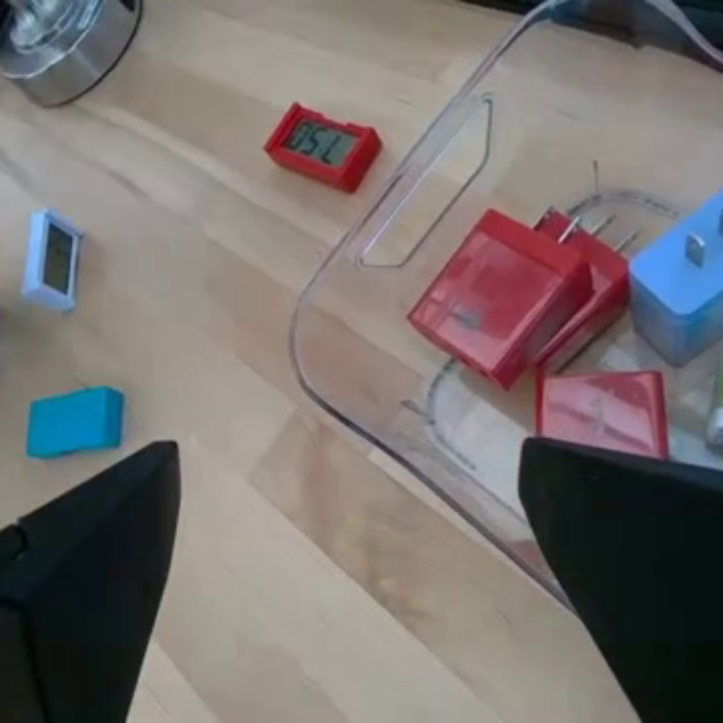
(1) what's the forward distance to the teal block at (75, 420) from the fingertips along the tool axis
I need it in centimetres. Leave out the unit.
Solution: 25.0
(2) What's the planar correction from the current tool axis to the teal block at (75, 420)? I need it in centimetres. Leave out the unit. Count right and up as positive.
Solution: -14.1, -11.3
